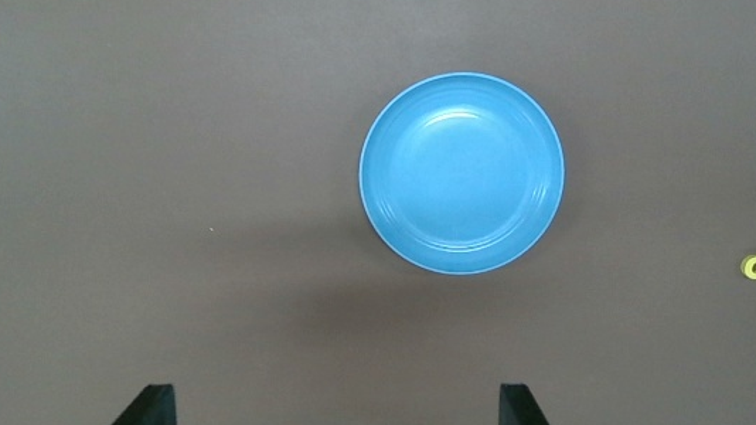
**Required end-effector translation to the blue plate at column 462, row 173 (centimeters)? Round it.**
right by 10 cm, up by 4 cm, forward by 39 cm

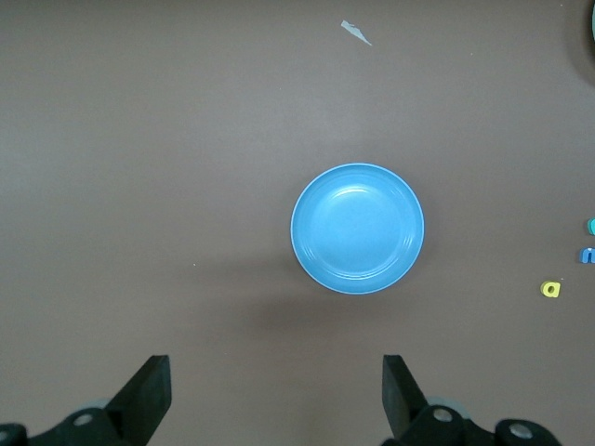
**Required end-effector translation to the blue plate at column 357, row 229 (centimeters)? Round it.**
right by 10 cm, up by 2 cm, forward by 39 cm

